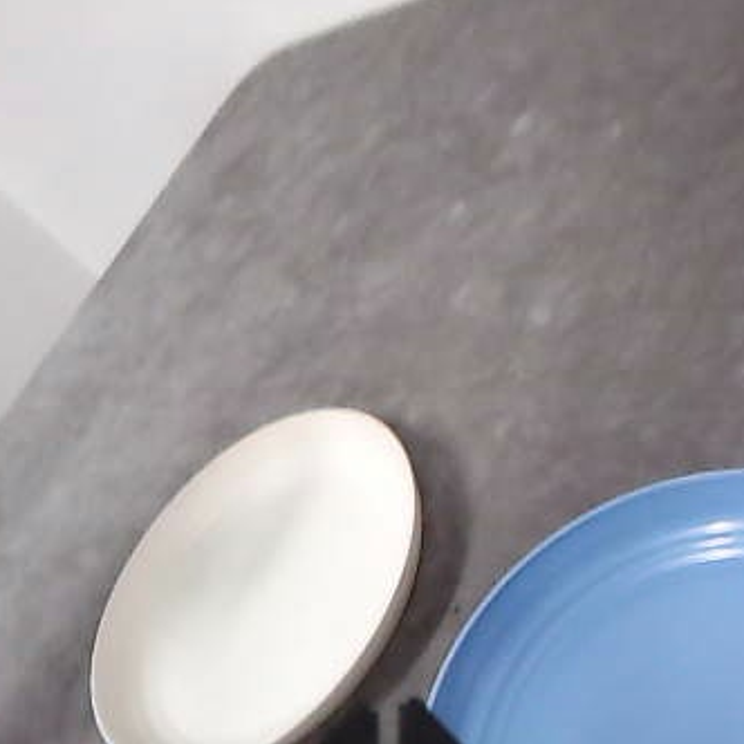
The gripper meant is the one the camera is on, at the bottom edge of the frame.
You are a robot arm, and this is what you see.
1. What is the distance that the fingertips are from the white plate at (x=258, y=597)?
15.6 in
